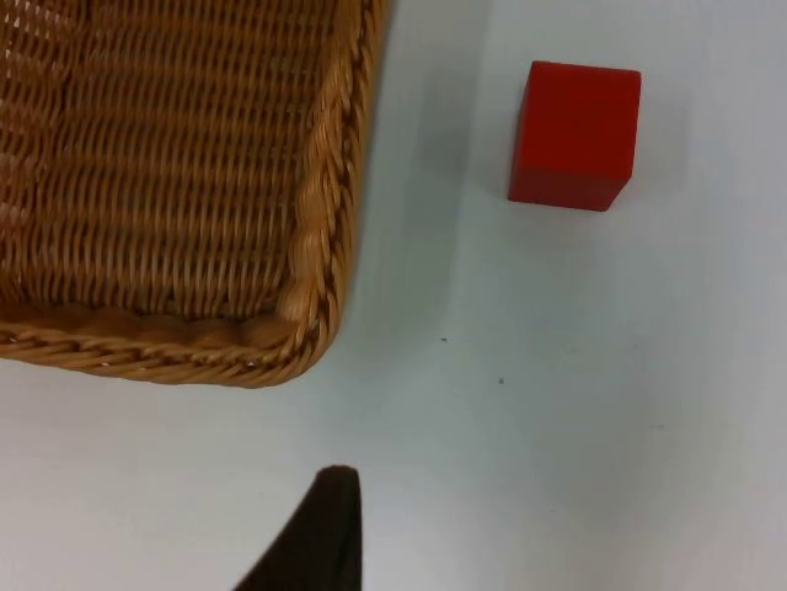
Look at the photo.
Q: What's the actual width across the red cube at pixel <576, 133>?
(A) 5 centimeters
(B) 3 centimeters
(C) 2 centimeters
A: A
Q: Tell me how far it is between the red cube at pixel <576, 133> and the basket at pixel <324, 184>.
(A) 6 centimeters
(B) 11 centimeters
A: B
